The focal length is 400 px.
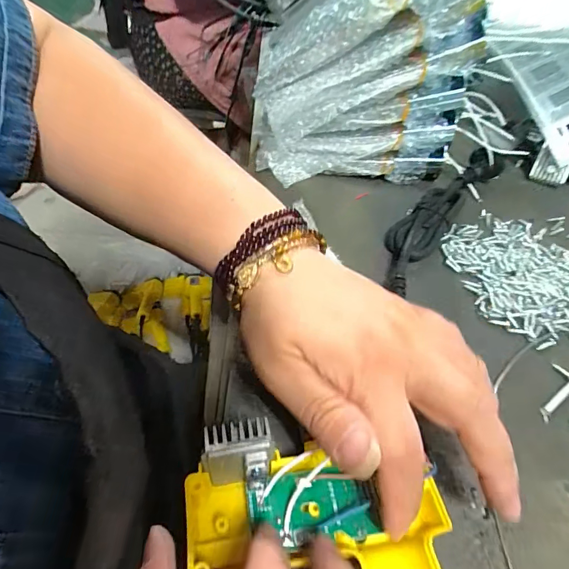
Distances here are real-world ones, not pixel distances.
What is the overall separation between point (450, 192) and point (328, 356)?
281 millimetres

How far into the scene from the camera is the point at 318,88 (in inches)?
12.84

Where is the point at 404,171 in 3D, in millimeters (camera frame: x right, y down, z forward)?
(116, -109, 382)

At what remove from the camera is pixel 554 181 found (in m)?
0.41

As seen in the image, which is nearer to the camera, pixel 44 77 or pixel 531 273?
pixel 44 77

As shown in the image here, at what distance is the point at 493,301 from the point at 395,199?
5.78 inches

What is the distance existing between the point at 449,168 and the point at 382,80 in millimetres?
126

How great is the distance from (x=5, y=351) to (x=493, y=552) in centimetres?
23.2

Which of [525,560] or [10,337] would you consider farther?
[525,560]

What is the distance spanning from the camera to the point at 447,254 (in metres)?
0.33

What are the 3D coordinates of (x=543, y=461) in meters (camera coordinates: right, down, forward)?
(0.150, 0.102, 0.228)

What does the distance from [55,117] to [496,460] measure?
0.29 metres

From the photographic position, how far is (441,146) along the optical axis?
14.42 inches

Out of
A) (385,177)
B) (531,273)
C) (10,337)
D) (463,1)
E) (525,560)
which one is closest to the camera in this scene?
(10,337)

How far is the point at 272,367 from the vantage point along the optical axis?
16.9 cm

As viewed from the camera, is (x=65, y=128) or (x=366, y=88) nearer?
(x=65, y=128)

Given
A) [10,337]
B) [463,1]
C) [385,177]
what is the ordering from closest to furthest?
[10,337] < [463,1] < [385,177]

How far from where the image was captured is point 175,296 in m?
1.18

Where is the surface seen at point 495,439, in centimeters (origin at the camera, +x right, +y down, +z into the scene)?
(8.6, 6.3, 16.1)

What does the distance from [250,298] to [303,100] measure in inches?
8.35

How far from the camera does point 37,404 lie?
0.451ft

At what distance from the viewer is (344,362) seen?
16.2 centimetres

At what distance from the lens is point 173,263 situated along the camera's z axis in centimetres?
122.0
